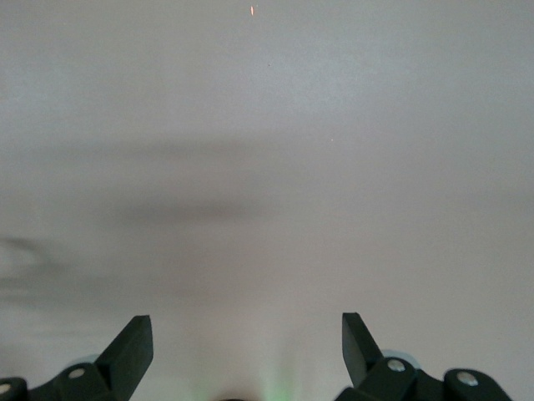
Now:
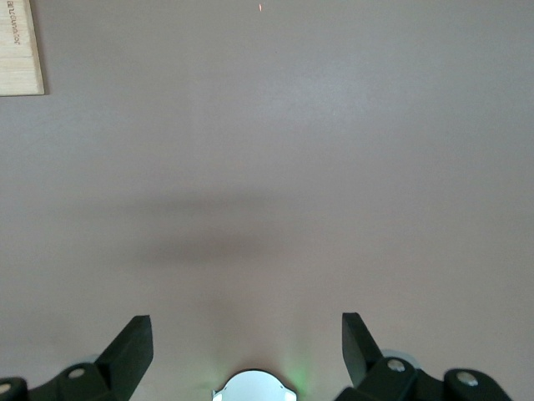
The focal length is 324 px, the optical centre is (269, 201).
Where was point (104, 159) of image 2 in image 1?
[65, 181]
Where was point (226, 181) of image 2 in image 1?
[207, 210]
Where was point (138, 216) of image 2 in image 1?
[107, 244]
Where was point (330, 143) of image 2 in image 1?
[326, 172]
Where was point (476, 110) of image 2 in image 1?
[488, 142]
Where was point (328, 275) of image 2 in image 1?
[315, 309]
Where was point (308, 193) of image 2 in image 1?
[298, 225]
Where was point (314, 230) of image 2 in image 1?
[303, 264]
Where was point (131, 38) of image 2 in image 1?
[94, 40]
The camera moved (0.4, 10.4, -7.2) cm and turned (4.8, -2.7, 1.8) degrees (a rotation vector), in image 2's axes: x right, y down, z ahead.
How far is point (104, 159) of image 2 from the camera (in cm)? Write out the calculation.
Match in image 1: (65, 181)
Lens distortion: small
Corrected for the turn = (65, 181) rotated by (-4.8, 2.7, -1.8) degrees = (86, 214)
Disparity in y = 214 - 159 = 55 px
Pixels from centre = 214 - 201 = 13 px
Depth = (focal length * move down - pixels from centre * move ahead) / disparity = (324 * 10.4 - 13 * (-7.2)) / 55 = (3369.6 - (-93.6)) / 55 = 3463.2 / 55 = 63.0 cm
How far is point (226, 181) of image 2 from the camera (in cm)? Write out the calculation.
Match in image 1: (207, 210)
Lens distortion: small
Corrected for the turn = (207, 210) rotated by (-4.8, 2.7, -1.8) degrees = (223, 239)
Disparity in y = 239 - 181 = 58 px
Pixels from centre = 239 - 201 = 38 px
Depth = (focal length * move down - pixels from centre * move ahead) / disparity = (324 * 10.4 - 38 * (-7.2)) / 58 = (3369.6 - (-273.6)) / 58 = 3643.2 / 58 = 62.8 cm
